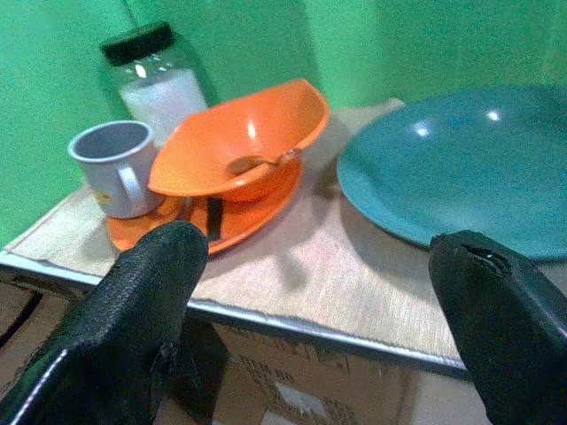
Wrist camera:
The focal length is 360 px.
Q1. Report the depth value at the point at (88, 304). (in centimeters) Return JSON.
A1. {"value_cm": 6.2}

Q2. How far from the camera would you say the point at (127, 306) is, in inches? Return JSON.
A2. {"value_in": 2.4}

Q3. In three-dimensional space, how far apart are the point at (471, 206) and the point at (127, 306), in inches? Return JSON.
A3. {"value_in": 10.1}

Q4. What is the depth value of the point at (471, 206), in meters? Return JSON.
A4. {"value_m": 0.261}

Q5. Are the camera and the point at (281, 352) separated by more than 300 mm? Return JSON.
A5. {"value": true}

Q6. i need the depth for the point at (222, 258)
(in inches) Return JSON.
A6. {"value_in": 11.7}

